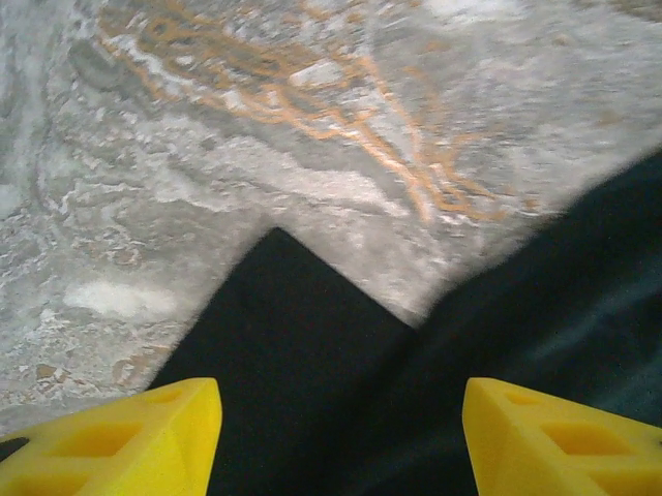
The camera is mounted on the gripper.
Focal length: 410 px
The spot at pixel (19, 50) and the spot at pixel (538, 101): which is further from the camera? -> the spot at pixel (538, 101)
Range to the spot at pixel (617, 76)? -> approx. 164 millimetres
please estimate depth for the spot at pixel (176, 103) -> approx. 125 millimetres
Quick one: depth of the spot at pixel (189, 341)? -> approx. 139 millimetres
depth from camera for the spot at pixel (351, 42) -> approx. 135 millimetres
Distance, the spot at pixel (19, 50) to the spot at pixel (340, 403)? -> approx. 151 millimetres
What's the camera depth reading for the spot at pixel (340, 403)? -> approx. 153 millimetres
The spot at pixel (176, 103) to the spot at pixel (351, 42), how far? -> approx. 60 millimetres
